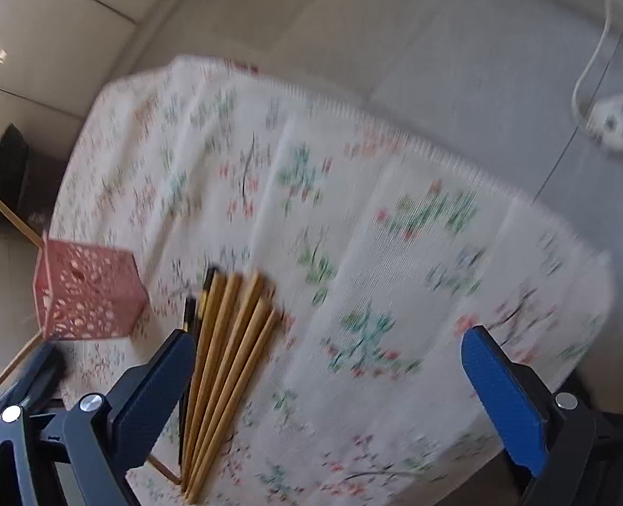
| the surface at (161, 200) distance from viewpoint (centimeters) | 29 |
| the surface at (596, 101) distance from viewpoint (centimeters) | 30 |
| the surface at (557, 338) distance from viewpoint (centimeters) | 13 |
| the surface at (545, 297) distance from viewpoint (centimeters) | 13 |
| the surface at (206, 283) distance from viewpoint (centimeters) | 24 |
